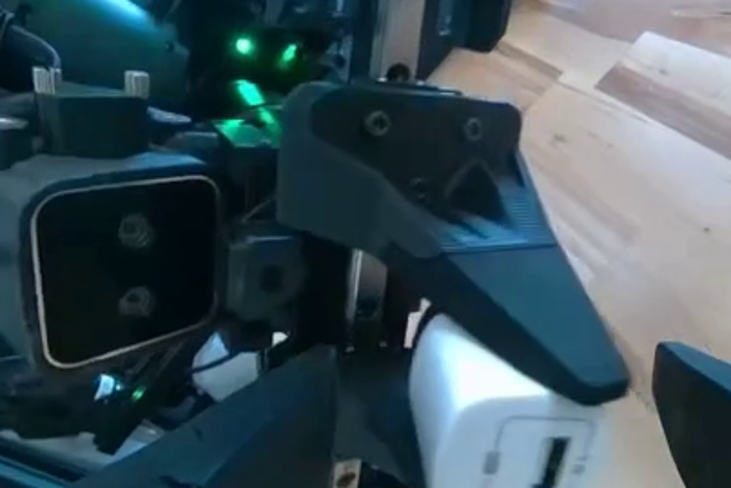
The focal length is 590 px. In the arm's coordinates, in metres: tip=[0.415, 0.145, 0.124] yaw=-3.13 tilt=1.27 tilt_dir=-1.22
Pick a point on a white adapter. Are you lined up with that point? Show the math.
White adapter: pixel (510, 439)
Going straight down, the gripper lands at: (509, 365)
Error right in the image ≈ 0.001 m
Error up in the image ≈ -0.017 m
Image right, in the arm's axes = (cos(yaw), sin(yaw)) = (cos(-3.13), sin(-3.13)) = (-1.000, -0.012)
Image up, in the arm's axes = (-sin(yaw), cos(yaw)) = (0.012, -1.000)
Move = error right × image right + error up × image up = 0.001 × (-1.000, -0.012) + (-0.017) × (0.012, -1.000) = (-0.001, 0.017) m
Target = tip + move = (0.415, 0.145) + (-0.001, 0.017) = (0.414, 0.162) m
Distance to move = √((-0.001)² + 0.017²) = 0.017 m
Lined up (within 0.02 m)? 0.017 < 0.02, so yes
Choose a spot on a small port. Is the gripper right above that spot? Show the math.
Small port: pixel (559, 443)
Going straight down, the gripper lands at: (509, 365)
Error right in the image ≈ 0.006 m
Error up in the image ≈ -0.017 m
Image right, in the arm's axes = (cos(yaw), sin(yaw)) = (cos(-3.13), sin(-3.13)) = (-1.000, -0.012)
Image up, in the arm's axes = (-sin(yaw), cos(yaw)) = (0.012, -1.000)
Move = error right × image right + error up × image up = 0.006 × (-1.000, -0.012) + (-0.017) × (0.012, -1.000) = (-0.006, 0.017) m
Target = tip + move = (0.415, 0.145) + (-0.006, 0.017) = (0.409, 0.162) m
Distance to move = √((-0.006)² + 0.017²) = 0.018 m
Lined up (within 0.02 m)? 0.018 < 0.02, so yes
